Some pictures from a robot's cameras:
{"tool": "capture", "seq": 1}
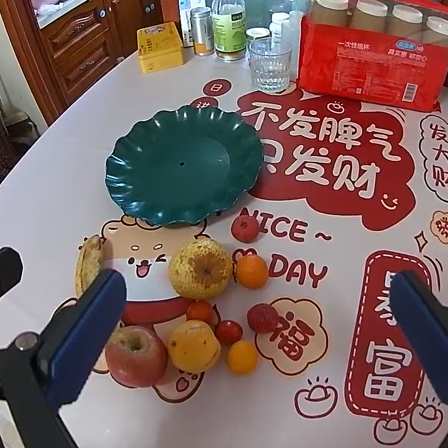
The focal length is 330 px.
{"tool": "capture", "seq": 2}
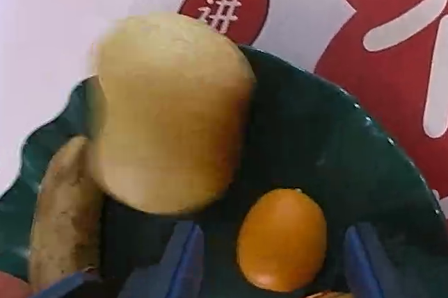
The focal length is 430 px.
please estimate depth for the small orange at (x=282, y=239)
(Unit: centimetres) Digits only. 13.7
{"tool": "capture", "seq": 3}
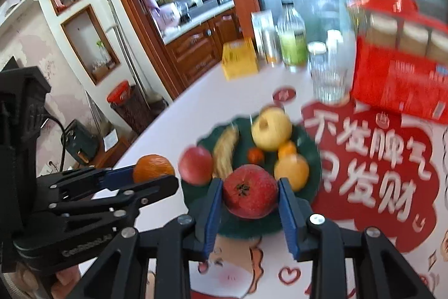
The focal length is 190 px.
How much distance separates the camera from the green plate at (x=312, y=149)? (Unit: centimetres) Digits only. 30.8
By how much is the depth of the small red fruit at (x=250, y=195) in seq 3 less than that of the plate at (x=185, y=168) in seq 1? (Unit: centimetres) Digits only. 38.1
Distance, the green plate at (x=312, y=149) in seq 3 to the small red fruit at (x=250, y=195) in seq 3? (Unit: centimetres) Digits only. 23.0
